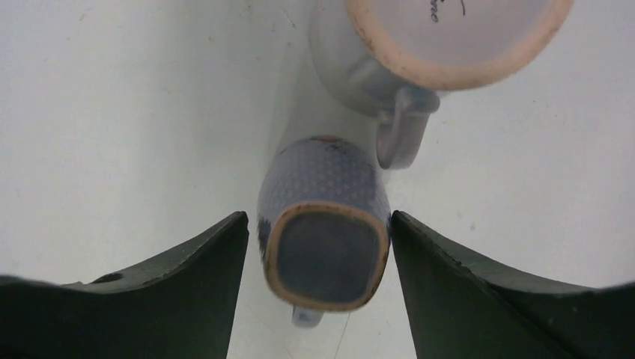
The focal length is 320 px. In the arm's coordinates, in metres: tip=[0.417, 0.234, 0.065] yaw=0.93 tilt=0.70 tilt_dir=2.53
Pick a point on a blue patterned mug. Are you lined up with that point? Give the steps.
Blue patterned mug: pixel (323, 247)
Where the gripper would land if lowered vertically: (319, 217)
Error right in the picture ≈ 0.003 m
Error up in the picture ≈ 0.001 m
Picture right, in the arm's axes = (cos(yaw), sin(yaw)) = (cos(0.93), sin(0.93)) = (0.598, 0.802)
Picture up, in the arm's axes = (-sin(yaw), cos(yaw)) = (-0.802, 0.598)
Move = error right × picture right + error up × picture up = 0.003 × (0.598, 0.802) + 0.001 × (-0.802, 0.598) = (0.001, 0.003) m
Goal = tip + move = (0.417, 0.234) + (0.001, 0.003) = (0.418, 0.237) m
Distance to move = √(0.001² + 0.003²) = 0.003 m
Lined up (within 0.02 m)? 0.003 < 0.02, so yes
